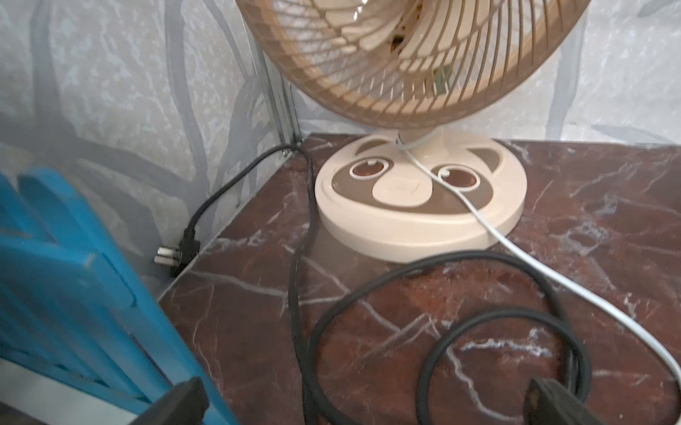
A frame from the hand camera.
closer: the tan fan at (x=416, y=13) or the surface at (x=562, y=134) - The tan fan at (x=416, y=13).
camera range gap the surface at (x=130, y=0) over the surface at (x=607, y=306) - 10.9 centimeters.
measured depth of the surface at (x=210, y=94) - 42.3 centimeters.
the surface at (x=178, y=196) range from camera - 39.6 centimeters.
